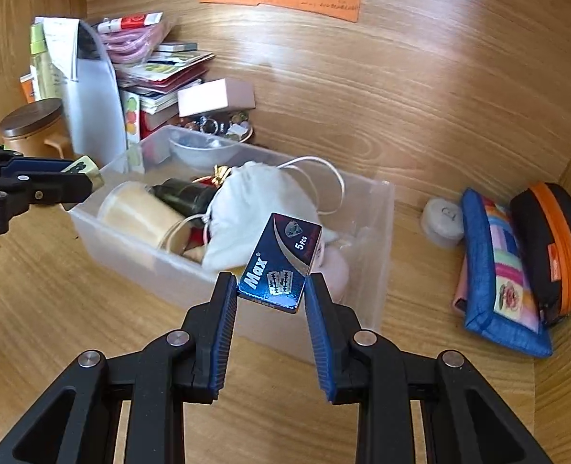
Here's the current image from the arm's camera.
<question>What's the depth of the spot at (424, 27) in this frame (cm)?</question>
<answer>Looks like 23.7 cm.</answer>
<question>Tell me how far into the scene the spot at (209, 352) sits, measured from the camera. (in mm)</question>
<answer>Approximately 76 mm.</answer>
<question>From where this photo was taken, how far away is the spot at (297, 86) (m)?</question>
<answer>Around 0.336 m.</answer>
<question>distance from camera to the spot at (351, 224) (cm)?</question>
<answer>The camera is 30.7 cm from the spot at (351, 224).</answer>
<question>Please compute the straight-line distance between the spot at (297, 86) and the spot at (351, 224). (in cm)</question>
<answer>The distance is about 18.2 cm.</answer>
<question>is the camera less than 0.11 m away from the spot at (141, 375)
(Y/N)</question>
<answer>Y</answer>
